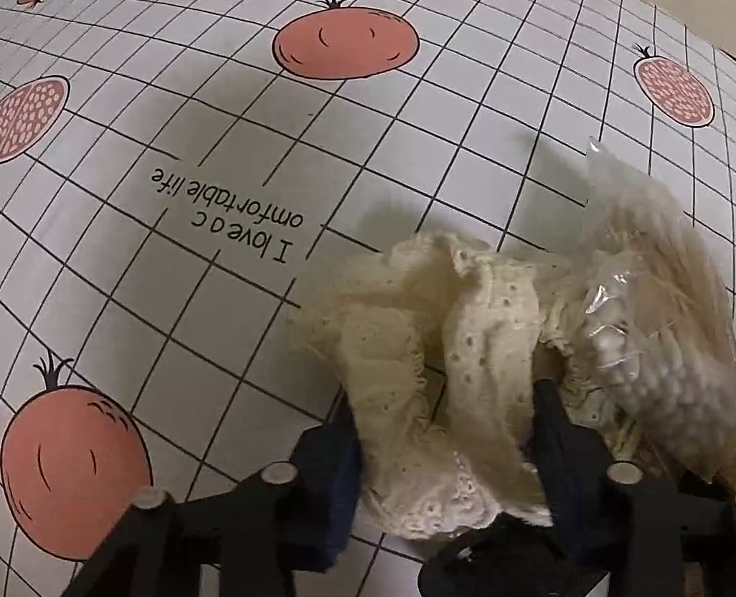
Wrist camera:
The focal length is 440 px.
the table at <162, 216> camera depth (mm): 149
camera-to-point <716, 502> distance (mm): 58
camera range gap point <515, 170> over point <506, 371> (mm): 67
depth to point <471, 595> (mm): 89
